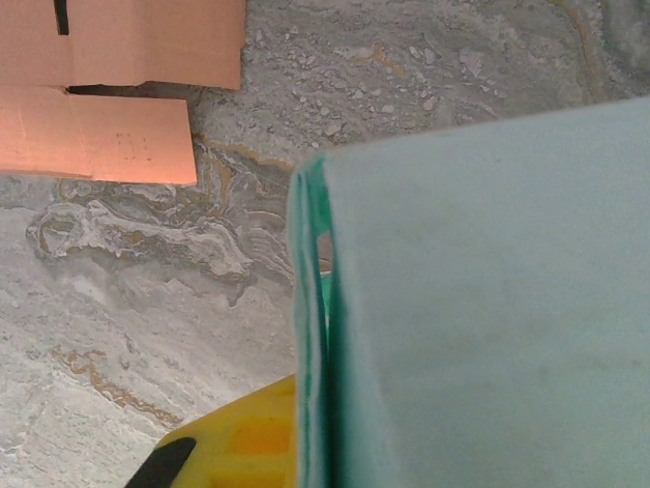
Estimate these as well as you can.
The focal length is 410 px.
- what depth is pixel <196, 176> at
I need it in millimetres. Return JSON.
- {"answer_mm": 169}
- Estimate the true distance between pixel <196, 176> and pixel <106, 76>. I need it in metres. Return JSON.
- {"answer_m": 0.048}
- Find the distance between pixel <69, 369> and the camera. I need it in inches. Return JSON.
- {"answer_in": 7.8}
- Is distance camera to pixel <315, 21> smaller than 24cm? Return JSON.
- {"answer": true}
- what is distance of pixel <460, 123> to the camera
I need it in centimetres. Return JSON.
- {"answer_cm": 15.4}
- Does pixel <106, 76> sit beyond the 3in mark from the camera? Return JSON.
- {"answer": true}
